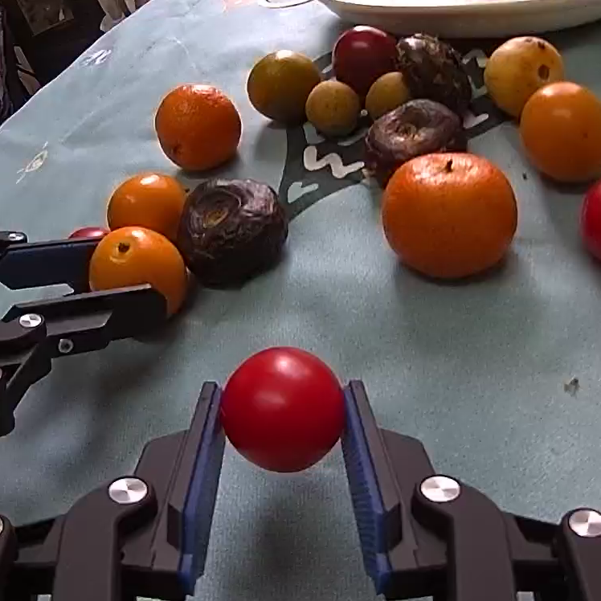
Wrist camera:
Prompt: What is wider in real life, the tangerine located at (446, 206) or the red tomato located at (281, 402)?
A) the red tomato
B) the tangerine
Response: B

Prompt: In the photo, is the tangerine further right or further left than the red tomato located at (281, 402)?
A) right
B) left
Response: A

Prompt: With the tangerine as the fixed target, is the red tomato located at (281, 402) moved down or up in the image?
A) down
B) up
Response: B

